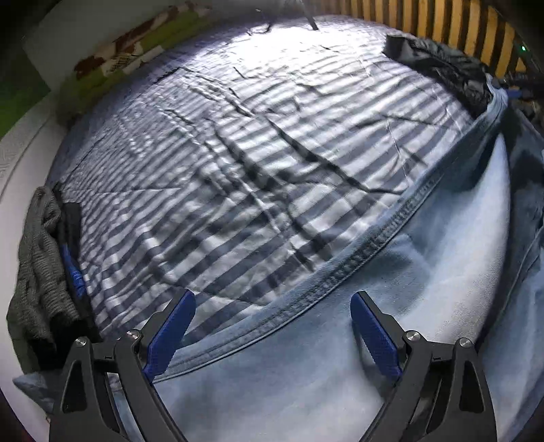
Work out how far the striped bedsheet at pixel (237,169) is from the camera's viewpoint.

0.186 m

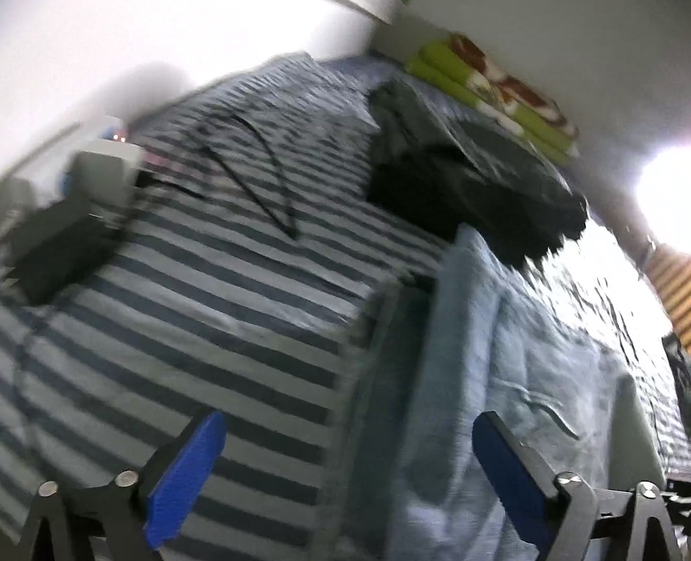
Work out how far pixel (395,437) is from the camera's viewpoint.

0.175 m

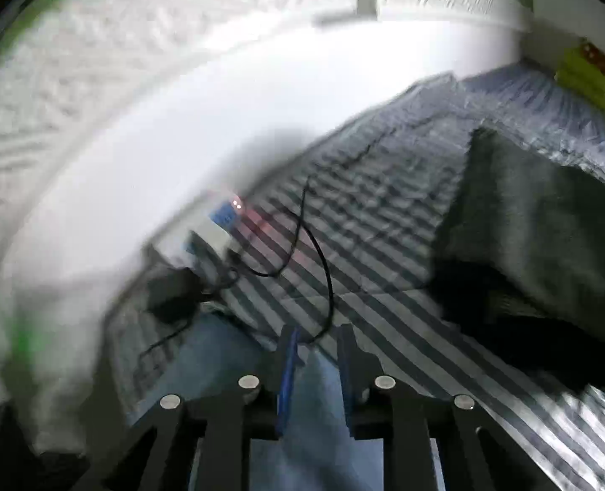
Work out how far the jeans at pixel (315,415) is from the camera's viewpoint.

0.149 m

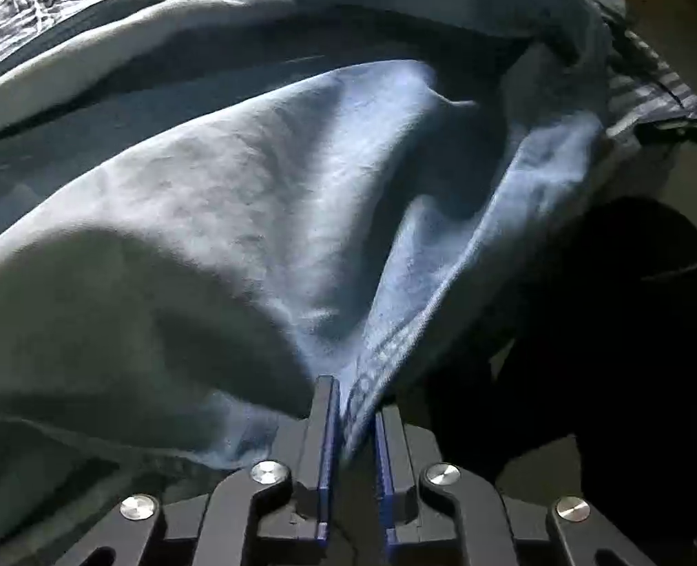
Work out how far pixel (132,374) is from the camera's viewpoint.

0.127 m

